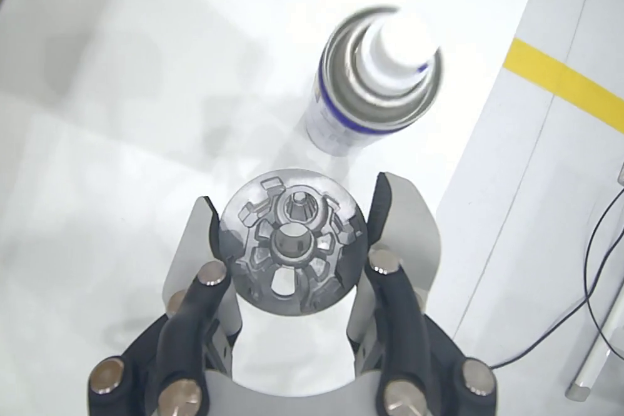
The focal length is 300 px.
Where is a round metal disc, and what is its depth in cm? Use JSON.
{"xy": [292, 232], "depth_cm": 11.1}
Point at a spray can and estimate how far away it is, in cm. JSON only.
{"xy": [378, 79], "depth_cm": 9.7}
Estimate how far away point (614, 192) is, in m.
0.86
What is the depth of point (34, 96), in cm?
19.6
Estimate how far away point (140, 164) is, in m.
0.20
